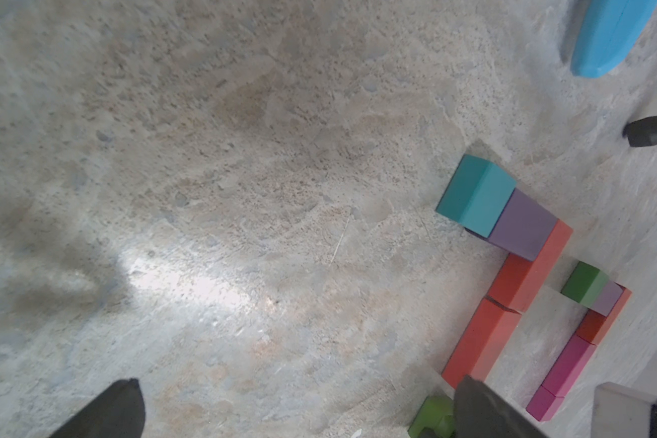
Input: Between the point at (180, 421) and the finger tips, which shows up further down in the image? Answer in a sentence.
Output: In the image, the point at (180, 421) appears further down.
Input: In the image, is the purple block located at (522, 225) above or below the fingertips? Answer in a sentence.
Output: The purple block located at (522, 225) appears above the fingertips in the image.
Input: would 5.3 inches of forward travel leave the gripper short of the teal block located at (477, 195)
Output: No
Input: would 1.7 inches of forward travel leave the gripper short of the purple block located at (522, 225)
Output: Yes
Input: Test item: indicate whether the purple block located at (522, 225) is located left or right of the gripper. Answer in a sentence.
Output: In the photo, the purple block located at (522, 225) is found to the right of the gripper.
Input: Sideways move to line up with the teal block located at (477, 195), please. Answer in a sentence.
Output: The TCP must translate sideways to align with the teal block located at (477, 195), by 81 millimetres right.
